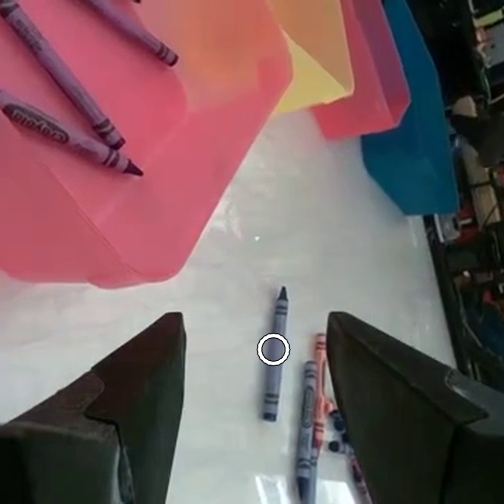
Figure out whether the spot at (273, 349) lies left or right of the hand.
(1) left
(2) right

(2) right

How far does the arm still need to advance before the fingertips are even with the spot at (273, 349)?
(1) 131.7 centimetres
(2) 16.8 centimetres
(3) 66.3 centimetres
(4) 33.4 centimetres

(2) 16.8 centimetres

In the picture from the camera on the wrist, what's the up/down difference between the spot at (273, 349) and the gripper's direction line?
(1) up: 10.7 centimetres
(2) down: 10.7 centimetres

(2) down: 10.7 centimetres

